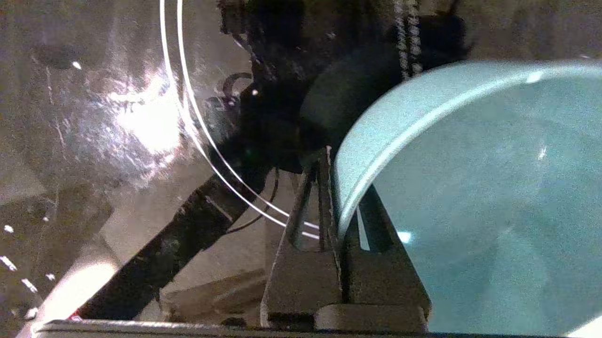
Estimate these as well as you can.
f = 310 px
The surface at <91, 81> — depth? 4.4 in
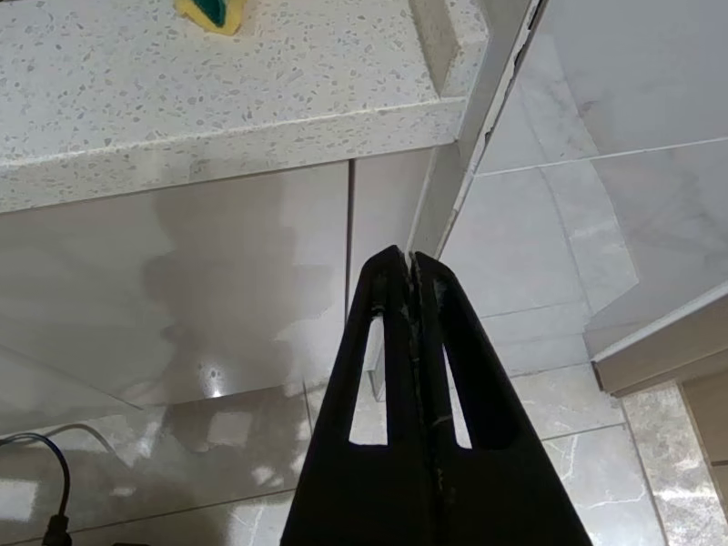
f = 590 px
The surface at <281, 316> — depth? 24.8 in
